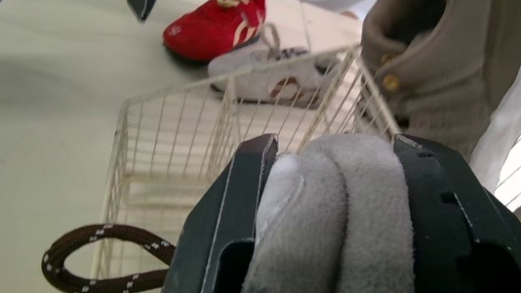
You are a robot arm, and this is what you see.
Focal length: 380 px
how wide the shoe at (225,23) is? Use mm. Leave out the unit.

66

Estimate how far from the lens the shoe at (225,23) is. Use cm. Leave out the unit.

47.0

